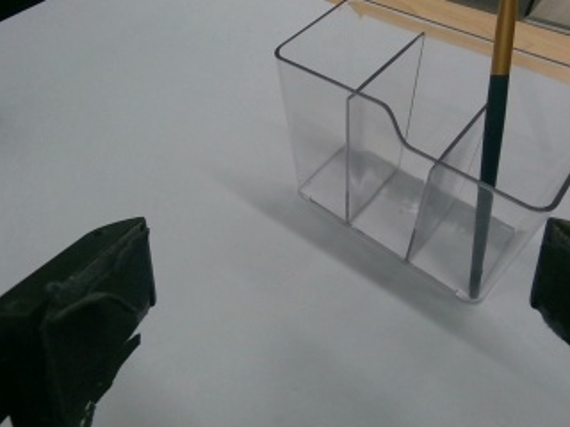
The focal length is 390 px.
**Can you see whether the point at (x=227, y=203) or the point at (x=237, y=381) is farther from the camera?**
the point at (x=227, y=203)

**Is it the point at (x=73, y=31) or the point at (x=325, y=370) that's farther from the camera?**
the point at (x=73, y=31)

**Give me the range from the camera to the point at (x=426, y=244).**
approximately 7.4 inches

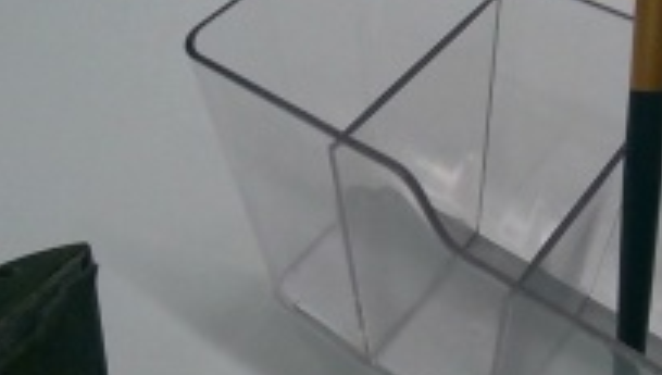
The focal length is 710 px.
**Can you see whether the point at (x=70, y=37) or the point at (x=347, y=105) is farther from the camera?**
the point at (x=70, y=37)

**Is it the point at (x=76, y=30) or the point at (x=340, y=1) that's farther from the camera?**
the point at (x=76, y=30)

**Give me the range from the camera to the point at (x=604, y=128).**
approximately 6.6 inches

